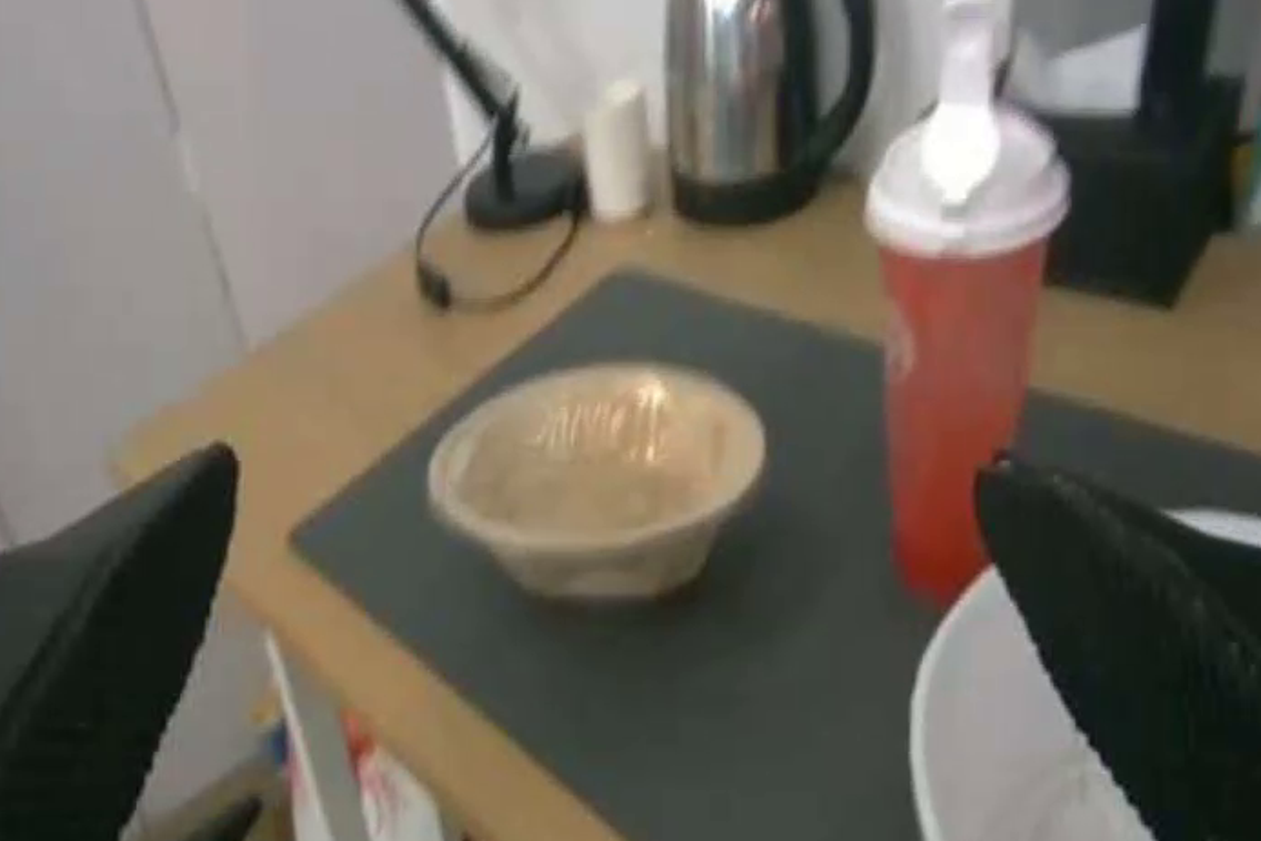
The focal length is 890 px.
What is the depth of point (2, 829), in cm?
7.5
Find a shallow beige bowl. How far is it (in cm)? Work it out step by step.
Pixel: (599, 470)
Edges: (428, 482), (759, 482)
Size in pixels = 759 - 428 = 331 px
True size ≈ 20.5 cm
Distance = focal length * true size / size in pixels = 890 * 20.5 / 331 = 55.1 cm
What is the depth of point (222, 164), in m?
1.314
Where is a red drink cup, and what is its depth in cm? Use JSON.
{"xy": [965, 348], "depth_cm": 42.8}
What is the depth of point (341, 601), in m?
0.609
